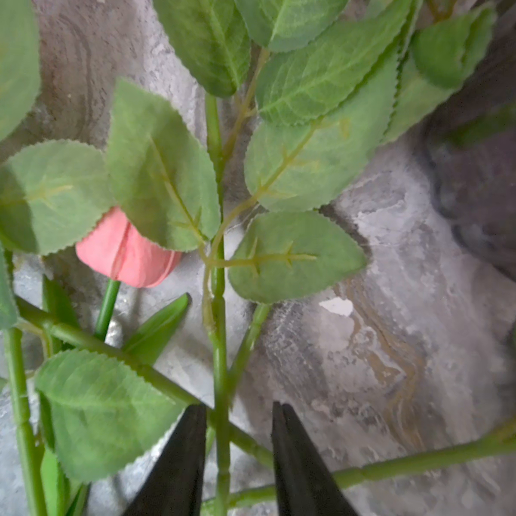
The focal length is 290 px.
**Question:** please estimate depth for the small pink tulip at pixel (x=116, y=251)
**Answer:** 9.1 centimetres

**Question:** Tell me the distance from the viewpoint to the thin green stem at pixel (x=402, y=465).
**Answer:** 11.1 centimetres

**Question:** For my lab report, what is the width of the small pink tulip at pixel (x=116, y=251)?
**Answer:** 1.7 centimetres

